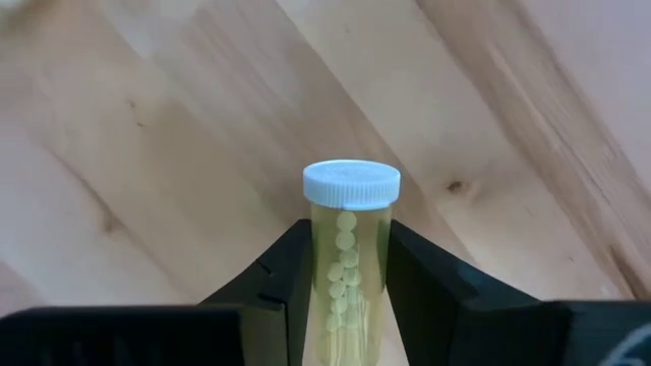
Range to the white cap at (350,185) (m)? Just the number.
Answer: 0.087
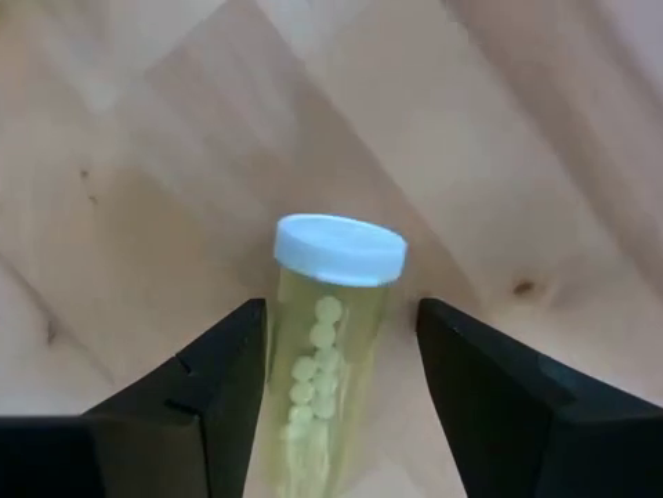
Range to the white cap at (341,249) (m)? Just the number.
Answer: 0.091
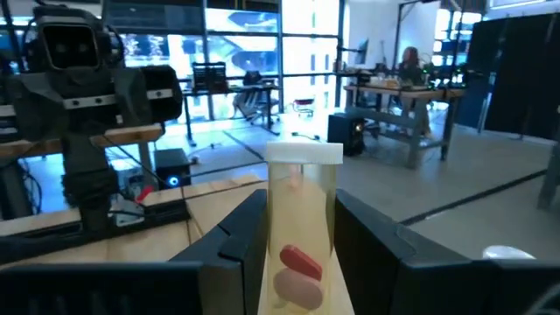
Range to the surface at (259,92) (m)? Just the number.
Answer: 4.840
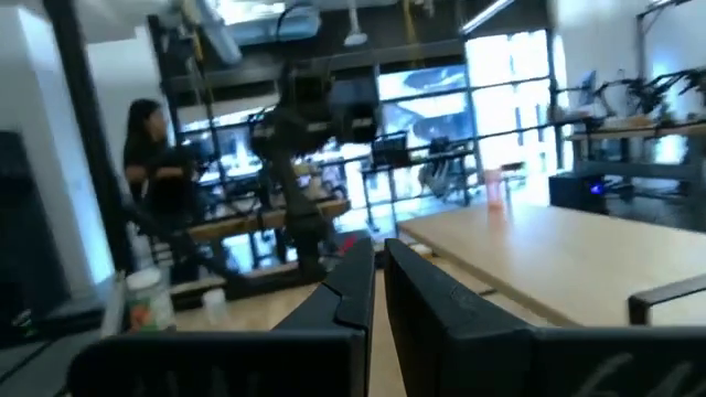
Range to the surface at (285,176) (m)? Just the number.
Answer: 0.784
